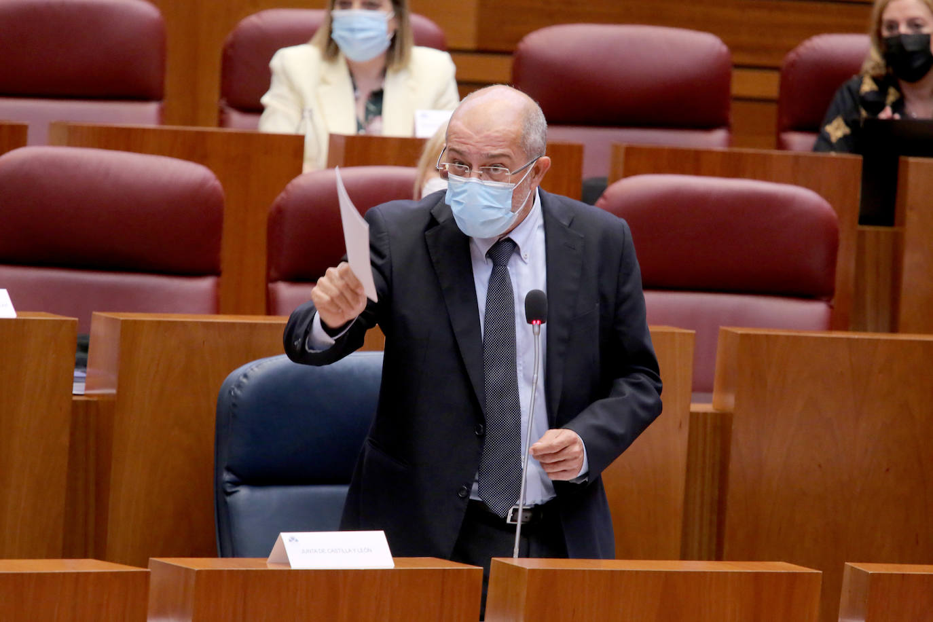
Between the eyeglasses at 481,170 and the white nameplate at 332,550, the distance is 0.82 meters.
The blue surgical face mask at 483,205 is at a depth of 3.19 meters.
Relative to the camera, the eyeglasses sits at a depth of 3.23 meters.
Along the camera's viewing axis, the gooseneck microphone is 2.96 meters out.
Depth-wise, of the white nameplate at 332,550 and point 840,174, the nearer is the white nameplate at 332,550.
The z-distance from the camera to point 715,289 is 4.54 meters.
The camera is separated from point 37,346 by 3.39 meters.
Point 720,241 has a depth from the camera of 4.47 meters.
